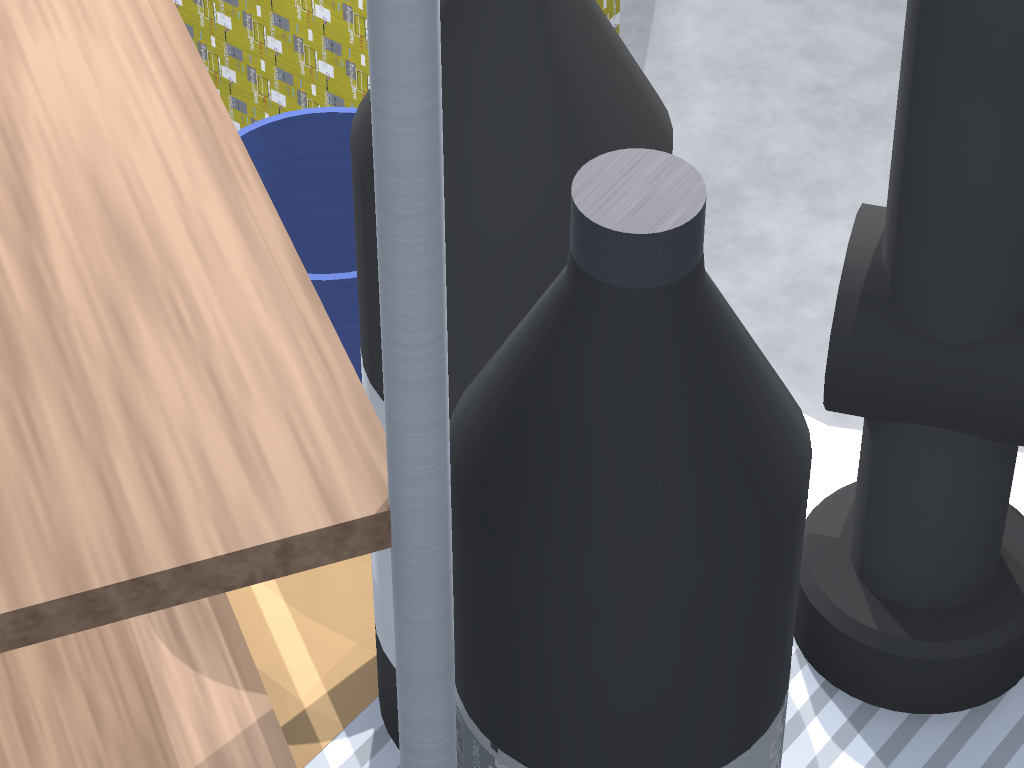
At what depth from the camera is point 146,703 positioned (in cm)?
90.1

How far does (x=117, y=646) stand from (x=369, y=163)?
0.801 ft

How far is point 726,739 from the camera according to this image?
27.24 inches

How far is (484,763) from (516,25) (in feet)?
0.619

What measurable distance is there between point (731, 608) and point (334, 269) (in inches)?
15.22

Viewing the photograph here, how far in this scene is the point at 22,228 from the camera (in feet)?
2.256

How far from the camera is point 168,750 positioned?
2.908 feet

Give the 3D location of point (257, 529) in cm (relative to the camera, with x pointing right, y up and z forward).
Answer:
(-5.6, -3.2, 61.3)

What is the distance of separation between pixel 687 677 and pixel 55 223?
0.626ft

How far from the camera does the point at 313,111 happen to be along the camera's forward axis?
966mm

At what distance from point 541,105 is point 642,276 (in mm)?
116

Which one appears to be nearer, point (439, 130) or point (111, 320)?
point (439, 130)

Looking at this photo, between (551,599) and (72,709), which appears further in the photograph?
(72,709)

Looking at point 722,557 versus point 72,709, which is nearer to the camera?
point 722,557

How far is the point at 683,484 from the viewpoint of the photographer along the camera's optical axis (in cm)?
63.6

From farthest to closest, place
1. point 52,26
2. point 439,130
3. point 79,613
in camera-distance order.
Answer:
point 52,26 > point 79,613 > point 439,130

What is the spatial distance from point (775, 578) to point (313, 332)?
12.4 cm

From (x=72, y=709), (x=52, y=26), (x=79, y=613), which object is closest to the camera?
(x=79, y=613)

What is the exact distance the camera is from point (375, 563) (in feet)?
2.817

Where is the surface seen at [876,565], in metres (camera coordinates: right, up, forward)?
(0.117, -0.058, 0.897)

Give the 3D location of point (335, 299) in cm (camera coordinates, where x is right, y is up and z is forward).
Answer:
(-5.7, 2.7, 90.7)

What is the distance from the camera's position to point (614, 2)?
2274mm

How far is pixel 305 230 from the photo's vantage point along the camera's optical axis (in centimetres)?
99.9
